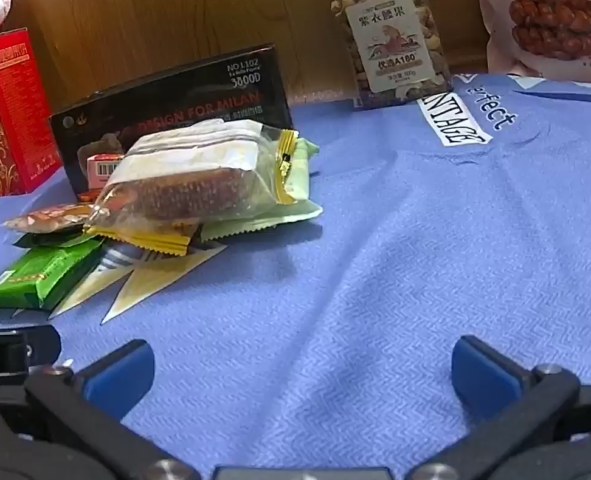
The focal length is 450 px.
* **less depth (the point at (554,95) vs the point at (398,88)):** point at (554,95)
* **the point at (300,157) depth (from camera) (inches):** 10.4
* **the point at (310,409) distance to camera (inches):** 5.6
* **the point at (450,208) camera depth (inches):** 8.4
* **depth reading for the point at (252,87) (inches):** 12.5
